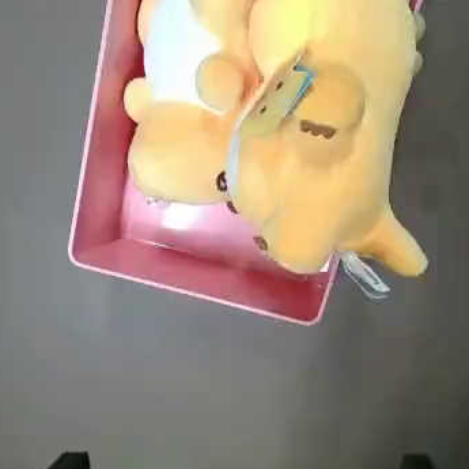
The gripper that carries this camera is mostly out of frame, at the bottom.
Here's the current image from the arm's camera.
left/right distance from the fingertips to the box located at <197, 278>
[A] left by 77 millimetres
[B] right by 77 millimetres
[A] left by 77 millimetres
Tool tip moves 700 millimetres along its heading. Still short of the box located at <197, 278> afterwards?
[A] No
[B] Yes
[A] No
